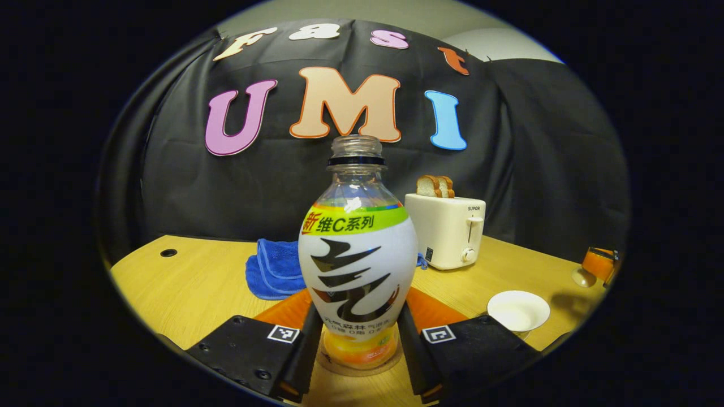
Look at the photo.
If I'm looking through this camera, how far away is the upright bottle at (357,254)? No need to be exact. Reply in plain English.
The upright bottle at (357,254) appears at a camera distance of 3in.
If I'm looking through this camera, how far away is the spot at (390,291)? No need to be exact. Reply in plain English.
The spot at (390,291) appears at a camera distance of 3in.
If I'm looking through this camera, how far away is the spot at (304,95)? No need to be exact. Reply in plain English.
The spot at (304,95) appears at a camera distance of 18in.
If I'm looking through this camera, how far away is the spot at (440,289)? No need to be exact. Reply in plain English.
The spot at (440,289) appears at a camera distance of 10in.
If I'm looking through this camera, how far away is the spot at (399,253)? No need to be exact. Reply in plain English.
The spot at (399,253) appears at a camera distance of 3in.
If I'm looking through this camera, how far away is the spot at (267,273)? No need to be exact. Reply in plain English.
The spot at (267,273) appears at a camera distance of 10in.
Estimate the distance from the camera to the spot at (389,93). No need to be exact. Reply in plain English.
The spot at (389,93) has a depth from the camera of 21in.
How far does the spot at (337,295) lie from the point of view of this shot? No need to be exact. Reply in plain English.
The spot at (337,295) is at a depth of 3in.
